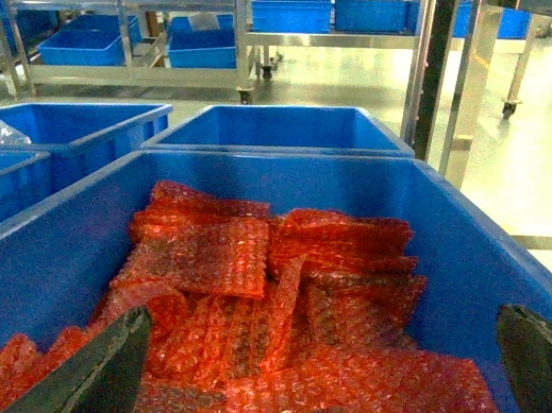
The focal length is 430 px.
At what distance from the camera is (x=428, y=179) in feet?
1.464

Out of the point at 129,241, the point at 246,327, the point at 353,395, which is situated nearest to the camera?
the point at 353,395

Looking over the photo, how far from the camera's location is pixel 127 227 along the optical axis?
47.1 cm

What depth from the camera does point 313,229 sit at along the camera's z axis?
17.30 inches

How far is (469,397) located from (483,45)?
0.657 m

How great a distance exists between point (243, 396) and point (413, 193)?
0.323m

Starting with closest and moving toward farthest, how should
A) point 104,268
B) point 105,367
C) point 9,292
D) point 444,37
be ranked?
point 105,367, point 9,292, point 104,268, point 444,37

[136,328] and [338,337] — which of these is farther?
[338,337]

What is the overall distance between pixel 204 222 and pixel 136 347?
0.390 m

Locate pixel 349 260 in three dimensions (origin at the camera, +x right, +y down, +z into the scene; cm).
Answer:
(7.4, 5.5, 42.6)

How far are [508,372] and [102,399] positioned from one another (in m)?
0.086

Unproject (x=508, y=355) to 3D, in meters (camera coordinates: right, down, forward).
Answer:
(0.052, 0.034, 0.093)

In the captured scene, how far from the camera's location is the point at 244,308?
35.6 centimetres

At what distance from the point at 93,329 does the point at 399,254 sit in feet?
0.981

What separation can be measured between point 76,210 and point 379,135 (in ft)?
1.624

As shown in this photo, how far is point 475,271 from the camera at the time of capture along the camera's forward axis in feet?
0.987

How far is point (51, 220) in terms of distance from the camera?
0.332 m

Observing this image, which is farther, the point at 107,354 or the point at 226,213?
the point at 226,213

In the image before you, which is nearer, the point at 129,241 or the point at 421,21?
the point at 129,241

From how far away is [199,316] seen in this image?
335 millimetres

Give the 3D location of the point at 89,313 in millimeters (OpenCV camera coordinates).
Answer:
(-169, 98, 383)

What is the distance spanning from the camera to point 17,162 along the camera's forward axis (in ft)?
1.748

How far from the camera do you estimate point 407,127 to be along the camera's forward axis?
81.5 cm
